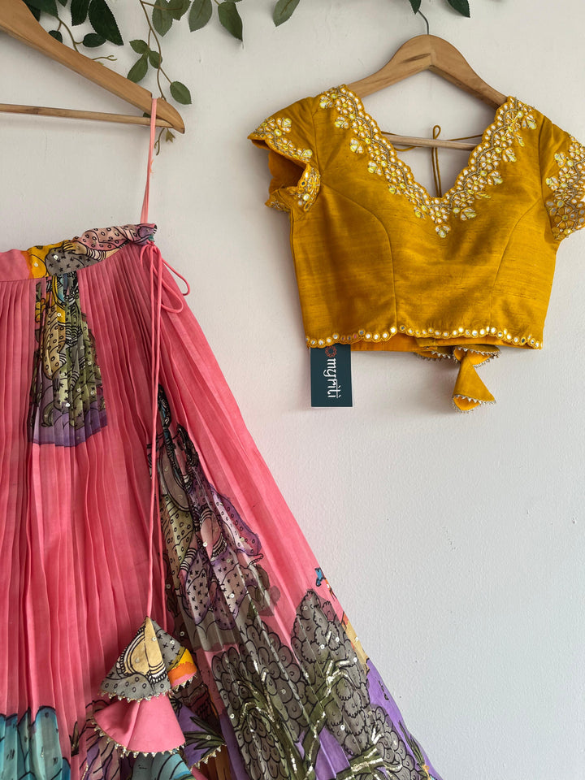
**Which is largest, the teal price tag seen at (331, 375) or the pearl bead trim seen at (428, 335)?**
pearl bead trim

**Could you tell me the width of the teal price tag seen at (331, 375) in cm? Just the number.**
7

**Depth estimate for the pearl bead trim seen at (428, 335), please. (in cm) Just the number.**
145

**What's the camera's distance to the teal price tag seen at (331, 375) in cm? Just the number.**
149

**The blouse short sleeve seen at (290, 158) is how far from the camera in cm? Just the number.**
145

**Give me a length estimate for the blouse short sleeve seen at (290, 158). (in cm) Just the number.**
17

